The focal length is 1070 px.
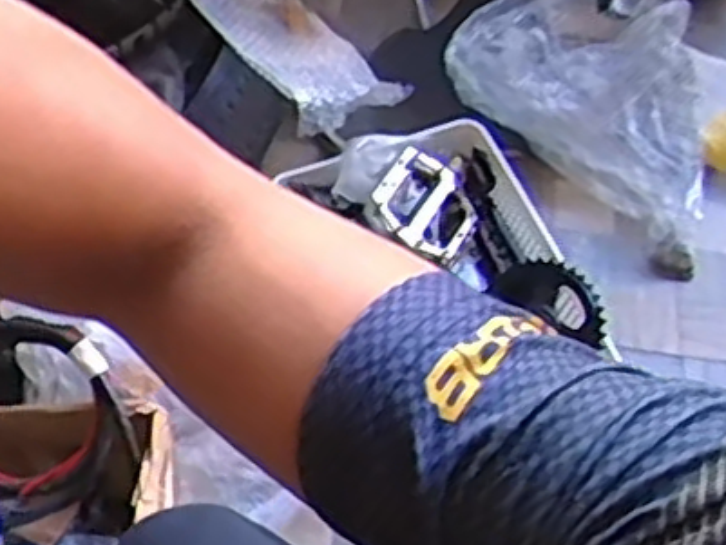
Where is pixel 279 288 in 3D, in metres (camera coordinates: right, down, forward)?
(-0.023, 0.005, 0.300)

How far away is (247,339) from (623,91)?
906 millimetres

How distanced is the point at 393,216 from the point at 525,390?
79.2 centimetres

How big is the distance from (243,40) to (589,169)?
38.4 centimetres

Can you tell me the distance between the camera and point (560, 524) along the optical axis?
0.903 ft

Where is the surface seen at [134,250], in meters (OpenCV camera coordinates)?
(-0.065, -0.006, 0.302)

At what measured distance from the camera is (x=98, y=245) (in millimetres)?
296

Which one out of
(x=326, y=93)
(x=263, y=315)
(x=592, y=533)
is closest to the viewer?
(x=592, y=533)

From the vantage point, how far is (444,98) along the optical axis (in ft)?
3.682

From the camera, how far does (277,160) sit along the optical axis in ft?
3.810

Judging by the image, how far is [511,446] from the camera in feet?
0.932

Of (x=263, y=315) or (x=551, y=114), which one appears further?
(x=551, y=114)

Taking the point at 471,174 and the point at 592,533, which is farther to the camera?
the point at 471,174

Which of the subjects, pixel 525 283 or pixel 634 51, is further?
pixel 634 51

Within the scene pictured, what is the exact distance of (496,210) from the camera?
43.73 inches

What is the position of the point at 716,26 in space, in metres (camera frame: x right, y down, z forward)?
(0.409, -0.287, 1.278)

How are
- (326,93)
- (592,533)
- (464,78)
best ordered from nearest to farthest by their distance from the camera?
(592,533) < (326,93) < (464,78)

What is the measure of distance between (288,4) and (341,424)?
928mm

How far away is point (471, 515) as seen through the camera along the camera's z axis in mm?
284

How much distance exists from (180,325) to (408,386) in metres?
0.068

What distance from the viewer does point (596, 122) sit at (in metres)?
1.131

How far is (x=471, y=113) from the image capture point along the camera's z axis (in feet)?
3.683

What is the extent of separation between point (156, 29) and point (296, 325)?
878 mm
